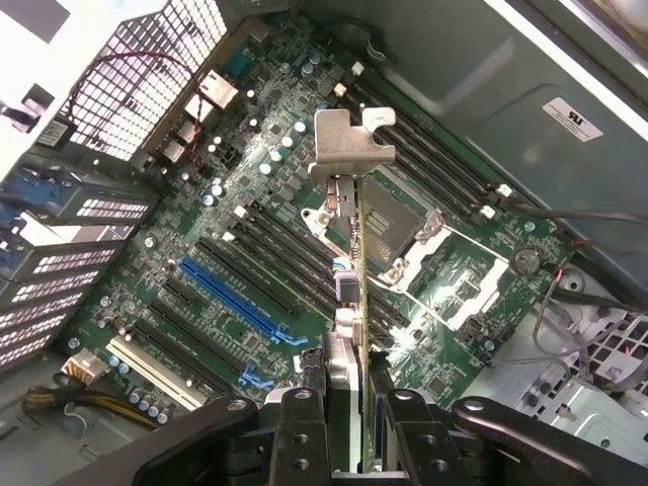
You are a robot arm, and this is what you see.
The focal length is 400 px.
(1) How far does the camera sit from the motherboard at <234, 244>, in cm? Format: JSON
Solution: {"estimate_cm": 28.1}
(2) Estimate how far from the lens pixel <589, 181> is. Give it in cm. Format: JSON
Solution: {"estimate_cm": 24.1}
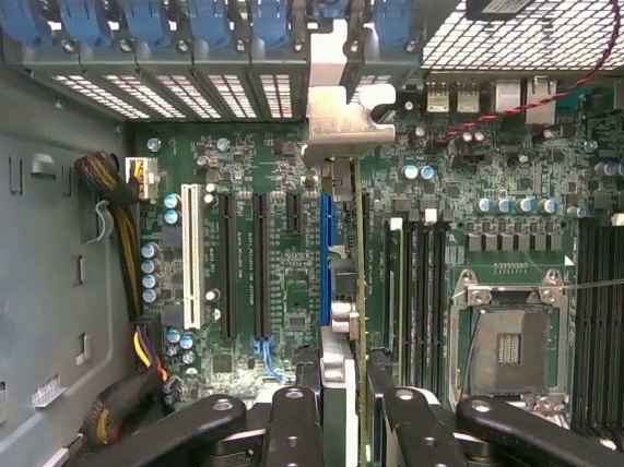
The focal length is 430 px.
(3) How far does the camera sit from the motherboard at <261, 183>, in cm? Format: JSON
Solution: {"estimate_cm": 26.2}
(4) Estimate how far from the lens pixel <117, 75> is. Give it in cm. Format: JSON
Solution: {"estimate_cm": 16.6}
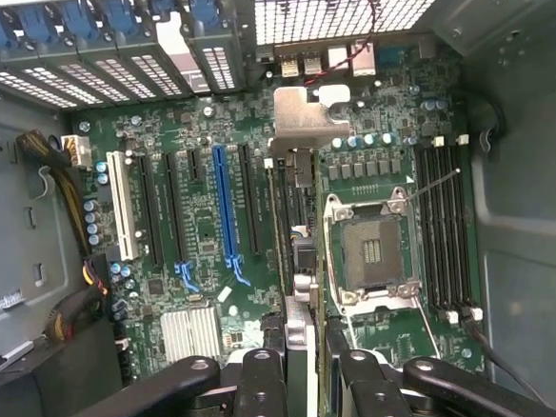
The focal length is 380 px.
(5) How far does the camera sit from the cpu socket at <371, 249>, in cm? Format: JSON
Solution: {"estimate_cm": 31.0}
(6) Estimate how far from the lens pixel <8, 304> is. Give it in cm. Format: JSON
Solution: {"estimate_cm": 21.6}
